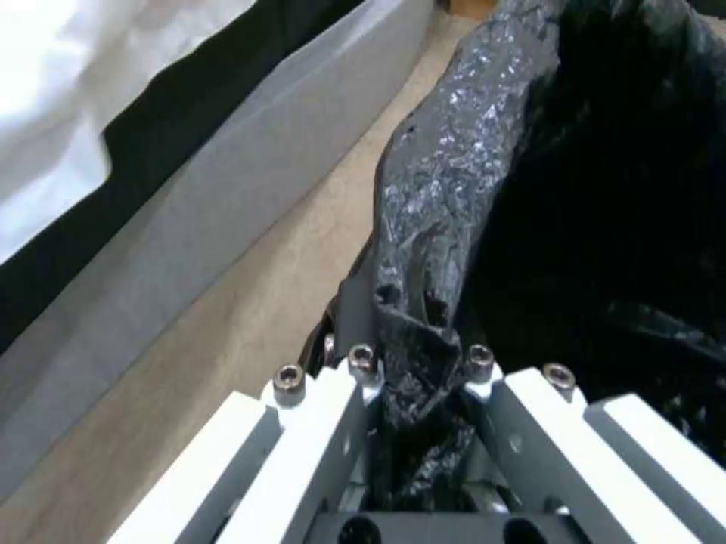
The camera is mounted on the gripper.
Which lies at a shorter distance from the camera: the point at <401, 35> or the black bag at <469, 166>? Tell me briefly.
The black bag at <469, 166> is closest.

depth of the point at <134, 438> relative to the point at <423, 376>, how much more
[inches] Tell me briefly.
The point at <134, 438> sits 14.1 in further back.

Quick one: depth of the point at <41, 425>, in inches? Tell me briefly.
16.4 in, roughly.

